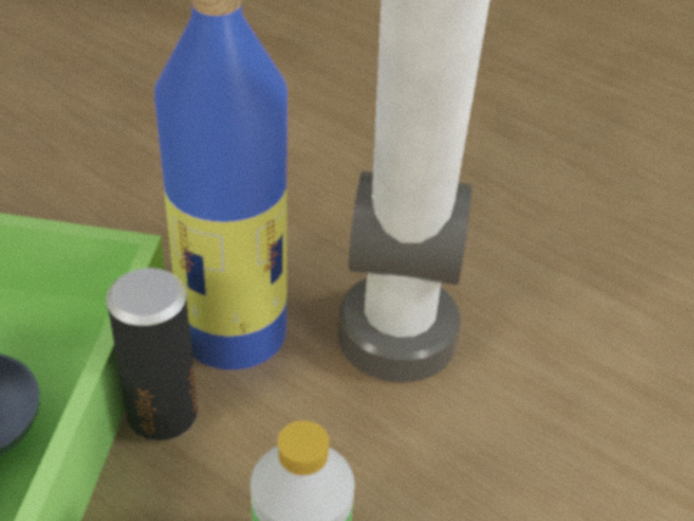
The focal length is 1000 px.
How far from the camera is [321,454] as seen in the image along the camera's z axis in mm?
569

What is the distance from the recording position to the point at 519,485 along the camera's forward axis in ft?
2.375

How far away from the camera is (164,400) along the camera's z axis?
702mm

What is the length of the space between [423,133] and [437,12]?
9.8cm

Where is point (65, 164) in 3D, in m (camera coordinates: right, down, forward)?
(-0.275, -0.093, 0.974)

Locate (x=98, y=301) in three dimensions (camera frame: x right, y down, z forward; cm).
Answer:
(-21.0, 3.5, 83.6)

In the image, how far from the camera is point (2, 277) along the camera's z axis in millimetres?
836

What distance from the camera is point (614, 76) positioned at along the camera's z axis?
3.711 ft

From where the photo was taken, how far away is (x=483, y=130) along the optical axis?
1046mm

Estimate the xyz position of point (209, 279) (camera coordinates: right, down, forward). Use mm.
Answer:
(-101, 14, 725)

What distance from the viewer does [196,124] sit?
24.95 inches

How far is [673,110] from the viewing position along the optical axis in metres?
1.088

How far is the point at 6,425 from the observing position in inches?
28.85
